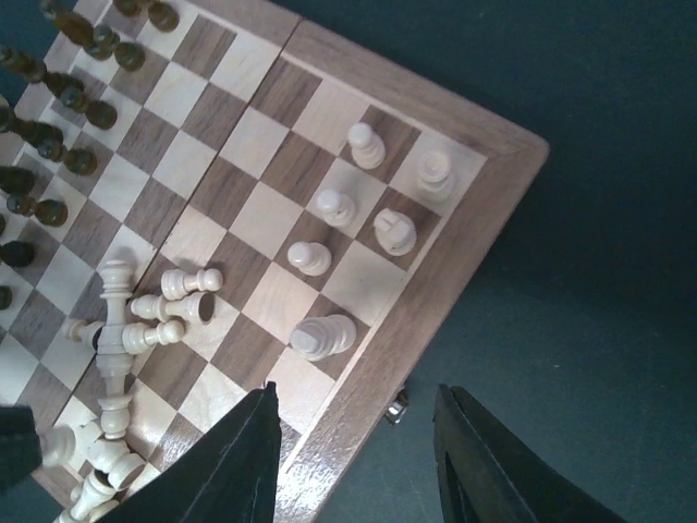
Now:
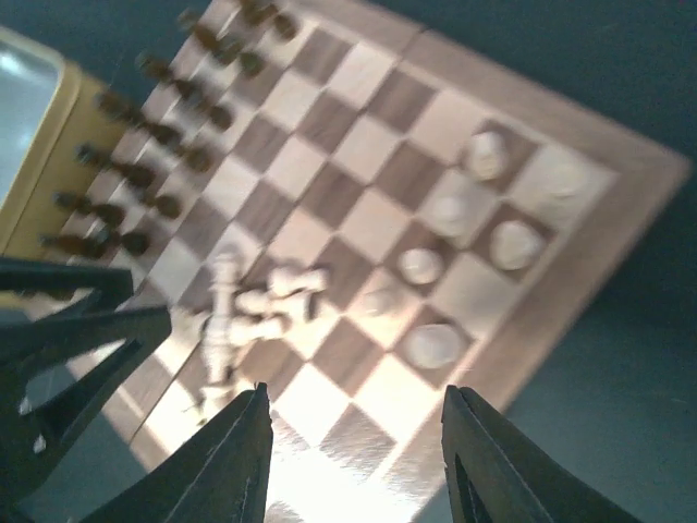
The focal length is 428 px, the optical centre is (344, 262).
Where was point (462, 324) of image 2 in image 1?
[354, 312]
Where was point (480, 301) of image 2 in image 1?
[371, 288]
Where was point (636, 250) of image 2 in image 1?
[514, 228]
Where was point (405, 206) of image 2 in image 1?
[294, 199]
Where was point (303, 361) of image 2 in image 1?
[203, 362]
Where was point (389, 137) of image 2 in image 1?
[276, 130]
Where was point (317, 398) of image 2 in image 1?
[220, 398]
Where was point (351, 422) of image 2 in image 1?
hidden
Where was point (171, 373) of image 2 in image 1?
[68, 388]
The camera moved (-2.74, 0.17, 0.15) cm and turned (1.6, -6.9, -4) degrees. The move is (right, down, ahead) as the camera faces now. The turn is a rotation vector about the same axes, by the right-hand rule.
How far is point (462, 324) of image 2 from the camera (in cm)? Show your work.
In image 1: (354, 312)
Lens distortion: small
Corrected for the turn = (354, 312) rotated by (-1.6, 6.9, 4) degrees = (402, 327)
Parallax in x = 402 − 462 = -60 px
Pixels from centre = 402 − 344 = 58 px
Depth = (focal length × move right − pixels from centre × move ahead) / parallax = (428 × (-2.74) − 58 × 0.15) / (-60) = (-1172.72 − 8.7) / (-60) = -1181.42 / (-60) = 19.7 cm
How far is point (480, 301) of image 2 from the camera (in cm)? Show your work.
In image 1: (371, 288)
Lens distortion: small
Corrected for the turn = (371, 288) rotated by (-1.6, 6.9, 4) degrees = (421, 304)
Parallax in x = 421 − 480 = -59 px
Pixels from centre = 421 − 344 = 77 px
Depth = (focal length × move right − pixels from centre × move ahead) / parallax = (428 × (-2.74) − 77 × 0.15) / (-59) = (-1172.72 − 11.55) / (-59) = -1184.27 / (-59) = 20.1 cm
